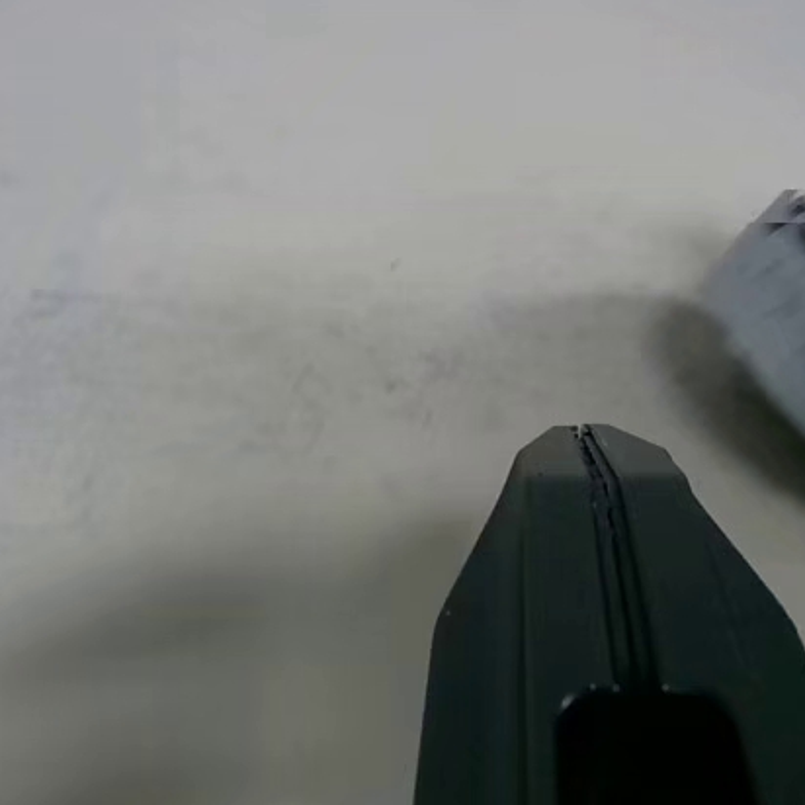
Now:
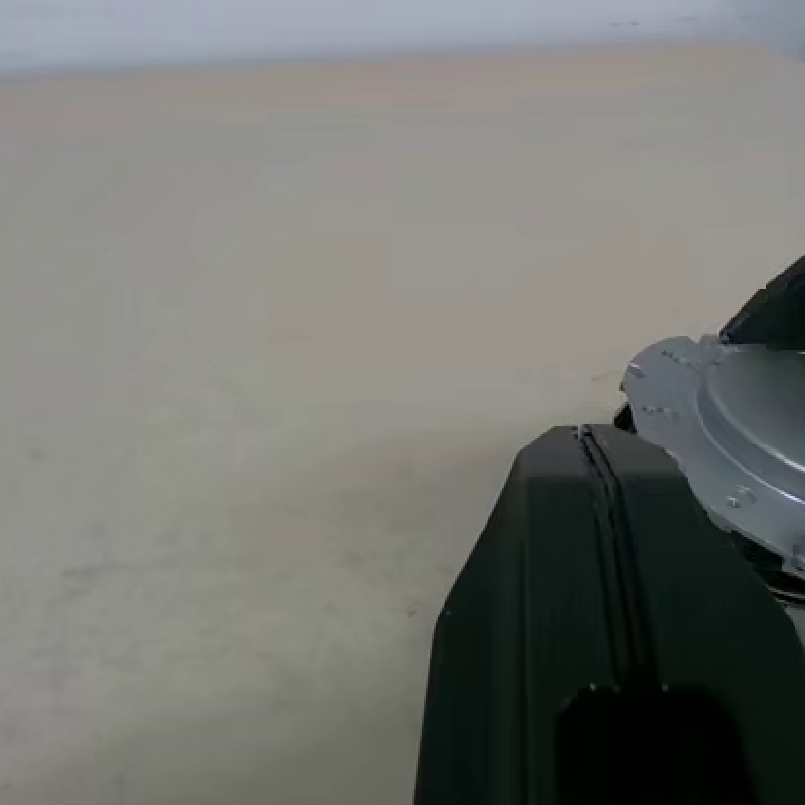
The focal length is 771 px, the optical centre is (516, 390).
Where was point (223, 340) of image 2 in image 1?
[216, 106]
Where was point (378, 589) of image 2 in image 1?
[358, 359]
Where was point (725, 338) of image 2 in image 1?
moved
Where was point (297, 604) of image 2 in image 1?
[276, 360]
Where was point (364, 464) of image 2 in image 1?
[354, 247]
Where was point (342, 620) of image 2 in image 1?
[320, 381]
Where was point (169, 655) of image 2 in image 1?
[140, 383]
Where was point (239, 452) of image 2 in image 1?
[225, 213]
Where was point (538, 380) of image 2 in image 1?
[537, 204]
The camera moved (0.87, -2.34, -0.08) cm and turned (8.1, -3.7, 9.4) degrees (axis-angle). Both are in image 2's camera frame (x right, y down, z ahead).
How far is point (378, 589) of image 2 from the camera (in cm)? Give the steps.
Same point in image 1: (358, 359)
Lens distortion: small
Corrected for the turn = (358, 359) rotated by (-8.1, 3.7, -9.4) degrees = (414, 490)
Disparity in y = 490 - 589 = -99 px
Pixels from centre = 490 - 390 = 100 px
Depth = (focal length · move down - pixels from centre · move ahead) / disparity = (771 · (-2.34) - 100 · (-0.08)) / (-99) = (-1804.14 - (-8)) / (-99) = -1796.14 / (-99) = 18.1 cm
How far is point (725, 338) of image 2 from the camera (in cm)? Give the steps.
Same point in image 1: it moved, so can't triangulate
Depth by eye ≈ 20.2 cm
